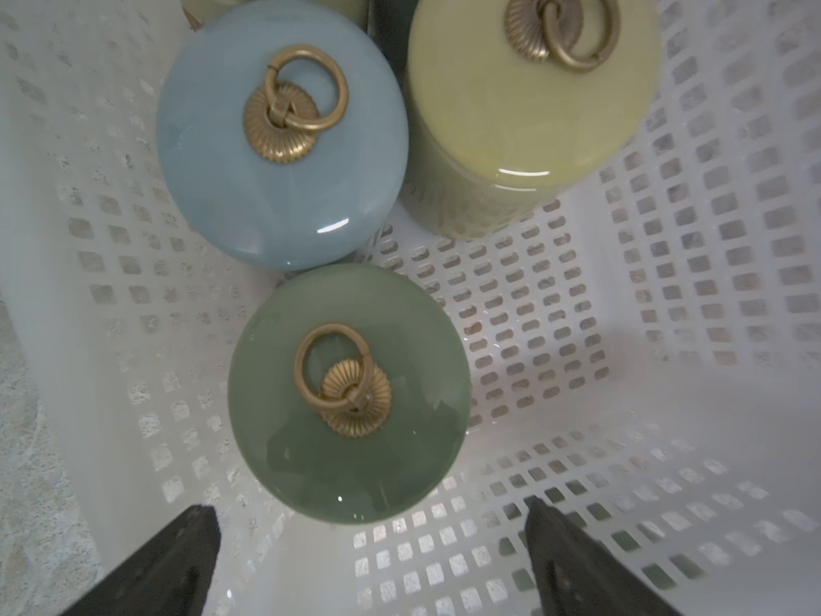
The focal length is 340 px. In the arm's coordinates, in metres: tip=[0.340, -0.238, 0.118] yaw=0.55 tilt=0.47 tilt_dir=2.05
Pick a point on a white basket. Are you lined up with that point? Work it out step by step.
White basket: pixel (666, 317)
Spot straight below the gripper: (375, 496)
Offset right in the picture ≈ 0.155 m
Offset up in the picture ≈ 0.052 m
Picture right, in the arm's axes = (cos(yaw), sin(yaw)) = (cos(0.55), sin(0.55)) = (0.853, 0.523)
Picture up, in the arm's axes = (-sin(yaw), cos(yaw)) = (-0.523, 0.853)
Move = offset right × picture right + offset up × picture up = 0.155 × (0.853, 0.523) + 0.052 × (-0.523, 0.853) = (0.105, 0.125) m
Goal = tip + move = (0.340, -0.238) + (0.105, 0.125) = (0.445, -0.113) m
Distance to move = √(0.105² + 0.125²) = 0.163 m
Lined up (within 0.02 m)? 0.163 ≥ 0.02, so no
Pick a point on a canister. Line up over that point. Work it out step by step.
Canister: pixel (283, 129)
Spot straight below the gripper: (375, 496)
Offset right in the picture ≈ -0.026 m
Offset up in the picture ≈ 0.103 m
Picture right, in the arm's axes = (cos(yaw), sin(yaw)) = (cos(0.55), sin(0.55)) = (0.853, 0.523)
Picture up, in the arm's axes = (-sin(yaw), cos(yaw)) = (-0.523, 0.853)
Move = offset right × picture right + offset up × picture up = -0.026 × (0.853, 0.523) + 0.103 × (-0.523, 0.853) = (-0.076, 0.074) m
Goal = tip + move = (0.340, -0.238) + (-0.076, 0.074) = (0.264, -0.164) m
Distance to move = √((-0.076)² + 0.074²) = 0.106 m
Lined up already (within 0.02 m)? 0.106 ≥ 0.02, so no
